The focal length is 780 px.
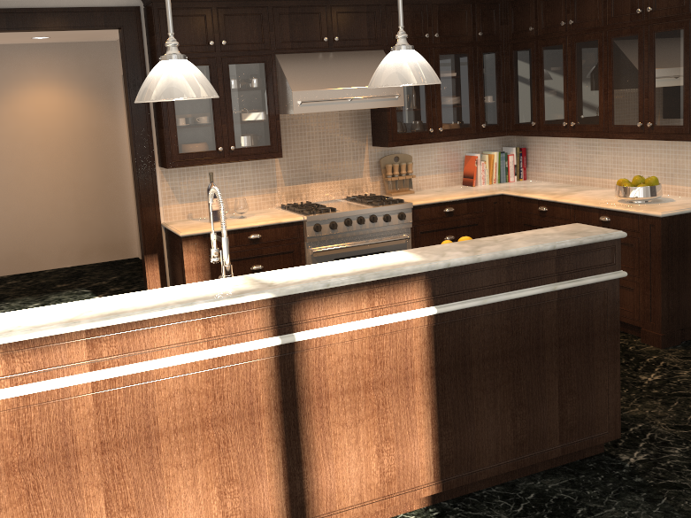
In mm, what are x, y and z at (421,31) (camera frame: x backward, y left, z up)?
(-6364, -628, 1876)

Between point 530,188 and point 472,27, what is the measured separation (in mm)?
1443

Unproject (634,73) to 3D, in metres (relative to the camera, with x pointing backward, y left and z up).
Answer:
(-5.48, -2.04, 1.31)

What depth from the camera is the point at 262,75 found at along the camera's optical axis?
585 cm

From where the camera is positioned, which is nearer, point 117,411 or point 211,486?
point 117,411

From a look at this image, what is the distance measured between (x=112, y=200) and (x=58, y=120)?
3.63 feet

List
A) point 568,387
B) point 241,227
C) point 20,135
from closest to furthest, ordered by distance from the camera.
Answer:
point 568,387 < point 241,227 < point 20,135

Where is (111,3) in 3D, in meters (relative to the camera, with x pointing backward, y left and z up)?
(-5.58, 1.72, 1.86)

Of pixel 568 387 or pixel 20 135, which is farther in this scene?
pixel 20 135

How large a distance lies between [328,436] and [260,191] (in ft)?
11.4

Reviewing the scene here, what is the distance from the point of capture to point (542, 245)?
340 cm

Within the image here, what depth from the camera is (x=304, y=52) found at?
19.5 ft

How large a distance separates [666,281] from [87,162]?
6557mm

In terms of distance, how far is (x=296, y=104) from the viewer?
18.7ft

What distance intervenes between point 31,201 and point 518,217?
18.3 feet

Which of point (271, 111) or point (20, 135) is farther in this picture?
point (20, 135)

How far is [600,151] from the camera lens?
6.32 m

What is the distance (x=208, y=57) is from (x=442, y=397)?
3.41 m

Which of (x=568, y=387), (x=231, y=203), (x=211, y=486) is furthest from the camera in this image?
(x=231, y=203)

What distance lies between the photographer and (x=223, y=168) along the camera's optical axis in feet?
20.1

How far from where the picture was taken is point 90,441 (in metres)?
2.73

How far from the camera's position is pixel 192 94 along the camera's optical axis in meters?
2.80

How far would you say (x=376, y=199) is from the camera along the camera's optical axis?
20.6ft
